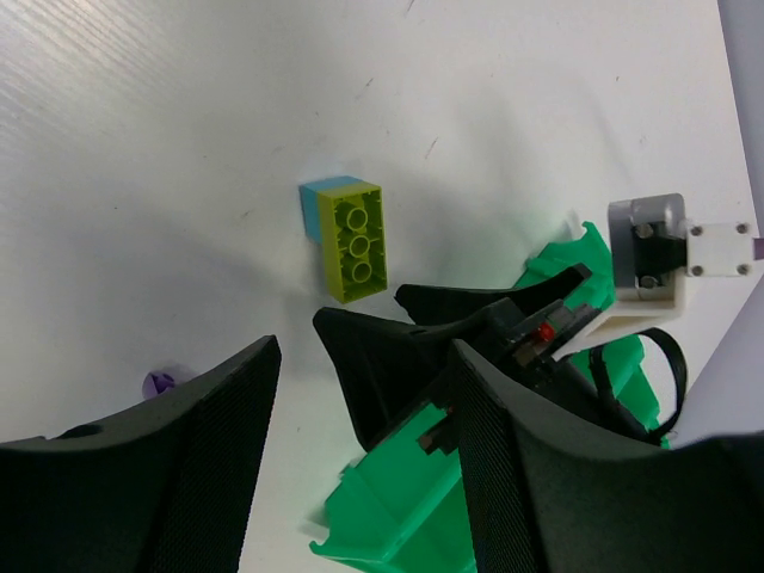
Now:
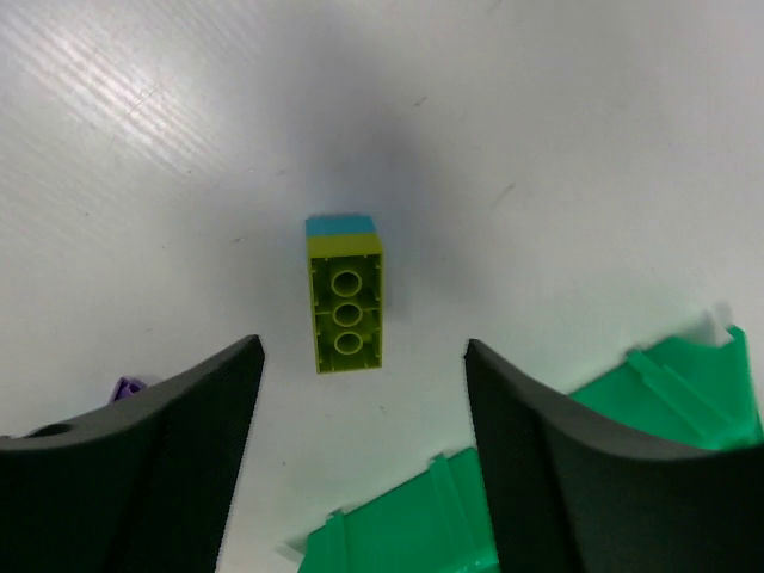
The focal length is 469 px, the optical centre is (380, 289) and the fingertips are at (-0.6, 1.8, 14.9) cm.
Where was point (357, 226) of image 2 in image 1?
[345, 180]
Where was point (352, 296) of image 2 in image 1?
[361, 229]
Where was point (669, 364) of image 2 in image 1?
[557, 257]
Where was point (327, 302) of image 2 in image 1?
[345, 238]
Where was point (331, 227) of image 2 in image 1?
[326, 184]
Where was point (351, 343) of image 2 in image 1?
[363, 271]
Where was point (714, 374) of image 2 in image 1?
[587, 253]
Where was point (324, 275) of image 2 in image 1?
[342, 213]
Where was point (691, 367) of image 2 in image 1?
[571, 254]
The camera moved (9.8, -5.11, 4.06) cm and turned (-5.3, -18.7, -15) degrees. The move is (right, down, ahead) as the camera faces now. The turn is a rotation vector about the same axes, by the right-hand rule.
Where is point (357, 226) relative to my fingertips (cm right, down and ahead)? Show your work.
In image 1: (345, 180)
Lens distortion: small
With the camera's turn undone = (345, 180) rotated by (5.3, 18.7, 15) degrees = (538, 143)
Disparity in x = 538 - 357 = 181 px
Pixels from centre = 538 - 380 = 158 px
Depth = (focal length × move right - pixels from centre × move ahead) / disparity = (469 × 9.8 - 158 × 4.06) / 181 = (4596.2 - 641.48) / 181 = 3954.72 / 181 = 21.8 cm
Right of the camera = (x - centre x) × depth / focal length = (357 - 380) × 21.8 / 469 = -1.1 cm
Down from the camera = (y - centre y) × depth / focal length = (226 - 289) × 21.8 / 469 = -2.9 cm
Offset = (right, down, depth) - fingertips = (-1.1, -2.9, 21.8) - (-0.6, 1.8, 14.9) = (-0.5, -4.7, 6.9) cm
Would the fingertips close on that exact spot? no
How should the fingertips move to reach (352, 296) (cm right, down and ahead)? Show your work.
In image 1: (361, 229)
Lens distortion: small
With the camera's turn undone = (361, 229) rotated by (5.3, 18.7, 15) degrees = (541, 198)
Disparity in x = 541 - 352 = 189 px
Pixels from centre = 541 - 380 = 161 px
Depth = (focal length × move right - pixels from centre × move ahead) / disparity = (469 × 9.8 - 161 × 4.06) / 189 = (4596.2 - 653.66) / 189 = 3942.54 / 189 = 20.9 cm
Right of the camera = (x - centre x) × depth / focal length = (352 - 380) × 20.9 / 469 = -1.2 cm
Down from the camera = (y - centre y) × depth / focal length = (296 - 289) × 20.9 / 469 = 0.3 cm
Offset = (right, down, depth) - fingertips = (-1.2, 0.3, 20.9) - (-0.6, 1.8, 14.9) = (-0.6, -1.5, 6.0) cm
Would the fingertips close on that exact spot? no
